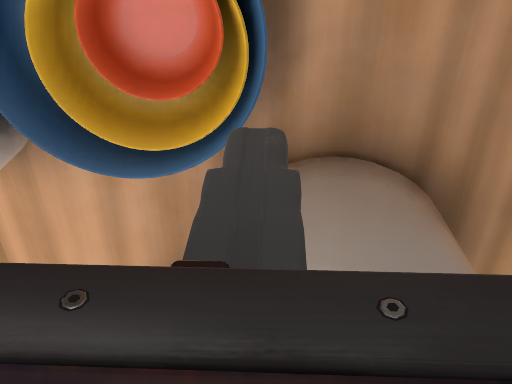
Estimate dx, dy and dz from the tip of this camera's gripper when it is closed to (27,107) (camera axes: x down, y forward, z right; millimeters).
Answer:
(-42, 136, -152)

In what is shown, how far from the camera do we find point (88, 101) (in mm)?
300

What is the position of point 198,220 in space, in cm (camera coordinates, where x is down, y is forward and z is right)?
(0.7, 11.1, -1.4)

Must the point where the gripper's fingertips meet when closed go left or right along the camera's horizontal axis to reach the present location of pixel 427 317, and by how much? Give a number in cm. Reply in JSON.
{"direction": "right", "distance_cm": 2.5}

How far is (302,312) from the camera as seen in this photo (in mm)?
70

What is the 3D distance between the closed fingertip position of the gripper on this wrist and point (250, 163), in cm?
2.8

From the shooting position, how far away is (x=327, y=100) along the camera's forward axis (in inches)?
13.00

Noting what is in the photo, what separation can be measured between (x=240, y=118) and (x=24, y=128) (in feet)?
0.463

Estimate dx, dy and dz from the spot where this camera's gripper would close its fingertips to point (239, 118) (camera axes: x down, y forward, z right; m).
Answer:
(-0.032, 0.121, -0.011)

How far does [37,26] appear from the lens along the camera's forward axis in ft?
0.869

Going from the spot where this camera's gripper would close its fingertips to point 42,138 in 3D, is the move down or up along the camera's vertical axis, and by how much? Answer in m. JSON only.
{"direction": "up", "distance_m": 0.021}

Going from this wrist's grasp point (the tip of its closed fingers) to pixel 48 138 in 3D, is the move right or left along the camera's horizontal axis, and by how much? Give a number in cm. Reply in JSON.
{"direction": "left", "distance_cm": 13.9}

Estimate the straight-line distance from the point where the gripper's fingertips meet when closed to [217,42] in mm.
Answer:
131

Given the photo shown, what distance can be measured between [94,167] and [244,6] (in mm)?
144

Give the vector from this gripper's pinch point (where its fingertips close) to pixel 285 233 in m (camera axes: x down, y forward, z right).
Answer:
(0.024, -0.057, 0.006)

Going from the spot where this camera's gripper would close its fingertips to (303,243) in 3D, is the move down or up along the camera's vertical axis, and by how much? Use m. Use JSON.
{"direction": "down", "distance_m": 0.026}

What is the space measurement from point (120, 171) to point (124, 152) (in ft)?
0.056

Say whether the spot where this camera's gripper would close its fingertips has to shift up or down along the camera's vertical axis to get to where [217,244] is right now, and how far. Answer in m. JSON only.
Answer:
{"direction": "down", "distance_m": 0.026}

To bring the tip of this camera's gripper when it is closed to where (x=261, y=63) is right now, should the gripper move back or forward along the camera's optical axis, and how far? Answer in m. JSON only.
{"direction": "forward", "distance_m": 0.099}

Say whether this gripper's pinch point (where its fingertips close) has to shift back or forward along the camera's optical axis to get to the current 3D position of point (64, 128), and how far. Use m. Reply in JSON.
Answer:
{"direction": "forward", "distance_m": 0.149}
